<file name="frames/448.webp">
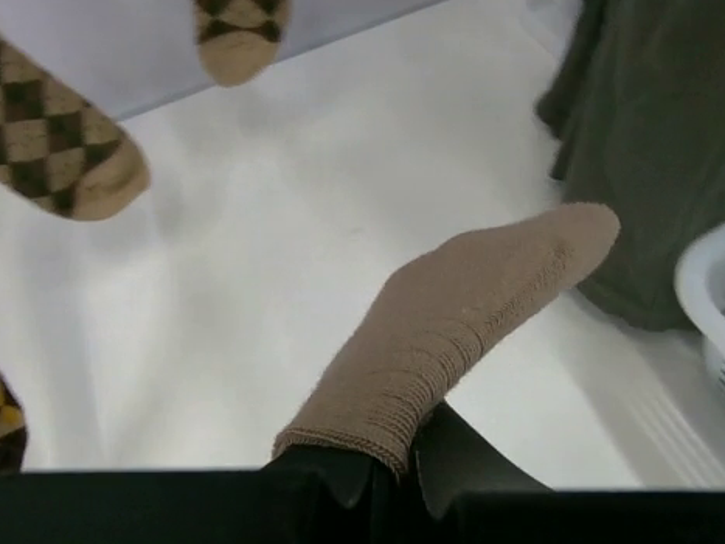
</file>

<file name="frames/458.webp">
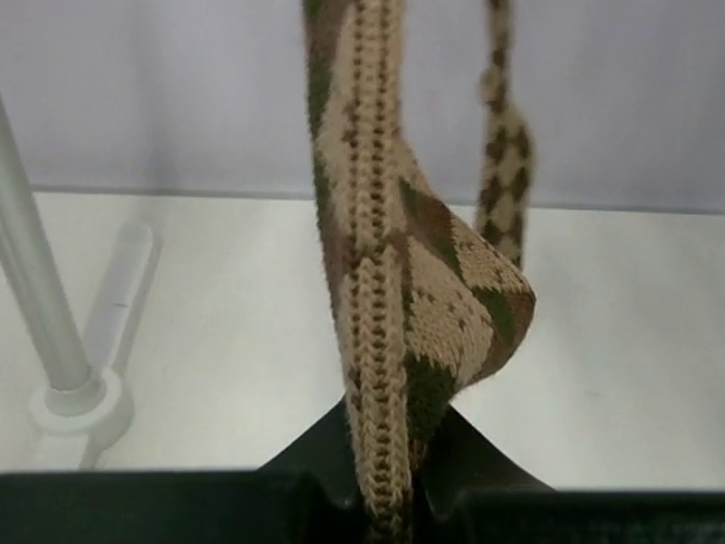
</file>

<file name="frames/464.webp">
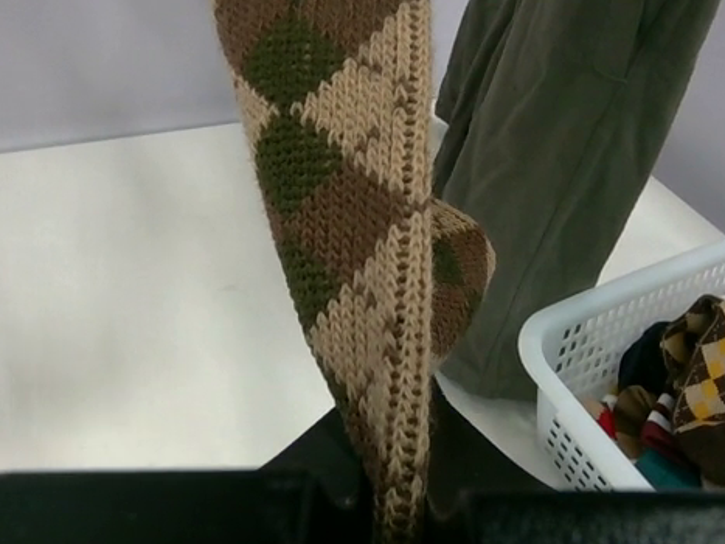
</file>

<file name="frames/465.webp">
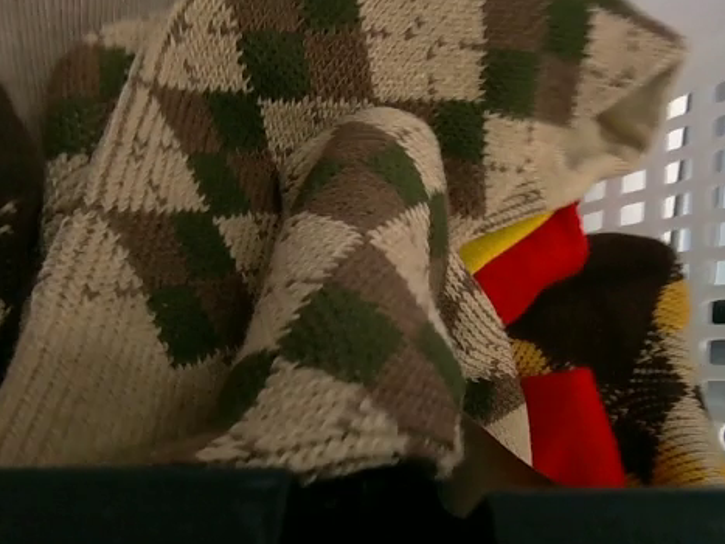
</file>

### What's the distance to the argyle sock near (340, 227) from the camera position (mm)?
87 mm.

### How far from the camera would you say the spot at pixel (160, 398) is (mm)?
91 mm.

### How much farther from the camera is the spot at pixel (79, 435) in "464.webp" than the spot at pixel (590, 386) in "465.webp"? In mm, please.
264 mm.

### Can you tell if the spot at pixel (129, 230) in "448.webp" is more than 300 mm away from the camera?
Yes.

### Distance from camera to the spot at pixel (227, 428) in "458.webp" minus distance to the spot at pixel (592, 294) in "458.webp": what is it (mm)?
-124 mm.

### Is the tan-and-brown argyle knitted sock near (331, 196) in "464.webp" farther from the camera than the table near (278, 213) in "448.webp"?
No.

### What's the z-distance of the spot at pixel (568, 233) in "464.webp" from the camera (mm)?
334 mm.

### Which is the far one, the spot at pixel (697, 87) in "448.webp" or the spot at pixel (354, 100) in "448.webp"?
The spot at pixel (354, 100) in "448.webp".

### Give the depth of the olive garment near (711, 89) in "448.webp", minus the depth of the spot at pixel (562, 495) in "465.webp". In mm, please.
211 mm.

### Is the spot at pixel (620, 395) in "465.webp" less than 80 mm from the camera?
No.

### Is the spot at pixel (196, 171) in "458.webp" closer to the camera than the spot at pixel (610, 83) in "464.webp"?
No.

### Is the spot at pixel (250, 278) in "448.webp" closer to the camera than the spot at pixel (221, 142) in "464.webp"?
Yes.

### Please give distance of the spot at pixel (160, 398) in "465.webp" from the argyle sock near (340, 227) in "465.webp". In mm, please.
37 mm.

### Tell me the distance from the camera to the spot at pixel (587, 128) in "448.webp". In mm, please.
326 mm.

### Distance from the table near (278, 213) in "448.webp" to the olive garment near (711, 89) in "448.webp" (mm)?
340 mm.

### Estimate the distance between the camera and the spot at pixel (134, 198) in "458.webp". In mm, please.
603 mm.

